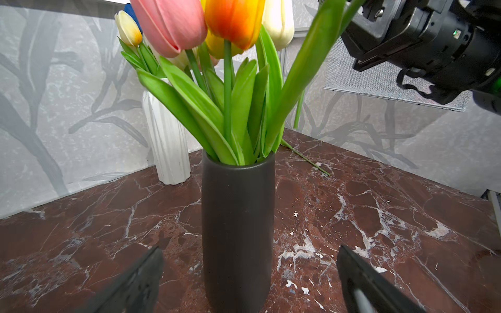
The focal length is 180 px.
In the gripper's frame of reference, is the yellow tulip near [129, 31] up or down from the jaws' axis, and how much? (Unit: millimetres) Up 130 millimetres
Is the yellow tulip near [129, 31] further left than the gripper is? Yes
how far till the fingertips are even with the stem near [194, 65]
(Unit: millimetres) ~69 millimetres
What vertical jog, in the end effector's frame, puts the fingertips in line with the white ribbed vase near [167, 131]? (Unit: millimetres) Down 42 millimetres
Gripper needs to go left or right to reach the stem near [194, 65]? Left
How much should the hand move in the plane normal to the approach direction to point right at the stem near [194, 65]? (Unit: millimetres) Left 36 millimetres, up 85 millimetres
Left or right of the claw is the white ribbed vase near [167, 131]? Left
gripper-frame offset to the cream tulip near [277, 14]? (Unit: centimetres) Right 2.5 centimetres, up 11.9 centimetres, forward 11.2 centimetres
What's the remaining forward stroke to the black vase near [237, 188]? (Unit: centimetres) ~5.8 centimetres
